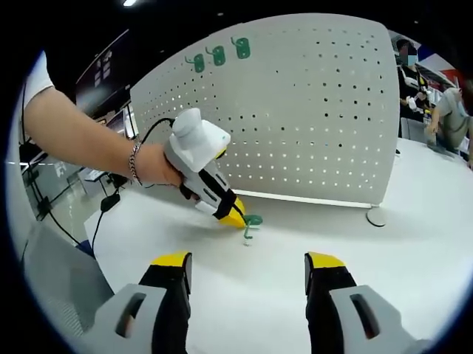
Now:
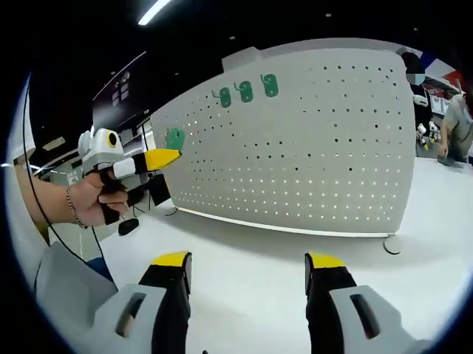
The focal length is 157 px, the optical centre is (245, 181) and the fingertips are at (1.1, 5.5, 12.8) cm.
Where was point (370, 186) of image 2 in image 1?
[354, 152]
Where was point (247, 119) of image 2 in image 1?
[221, 84]
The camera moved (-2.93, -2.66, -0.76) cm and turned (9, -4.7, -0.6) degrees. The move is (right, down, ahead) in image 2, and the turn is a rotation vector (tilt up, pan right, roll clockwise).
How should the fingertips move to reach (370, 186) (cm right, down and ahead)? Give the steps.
Match in image 1: (354, 152)
Lens distortion: too large to triangulate
Estimated depth ≈ 22.1 cm
Right of the camera ≈ 23.1 cm
Down from the camera ≈ 1.0 cm
From the fingertips = (right, down, depth) − fingertips = (23.1, 1.0, 22.1) − (1.1, 5.5, 12.8) = (22.0, -4.5, 9.3) cm
Between the fingers? no
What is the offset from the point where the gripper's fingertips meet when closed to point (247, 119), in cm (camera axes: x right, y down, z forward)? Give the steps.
Match in image 1: (221, 84)
Lens distortion: too large to triangulate
Estimated depth ≈ 29.5 cm
Right of the camera ≈ 0.4 cm
Down from the camera ≈ -12.3 cm
From the fingertips = (right, down, depth) − fingertips = (0.4, -12.3, 29.5) − (1.1, 5.5, 12.8) = (-0.7, -17.8, 16.7) cm
Between the fingers? no
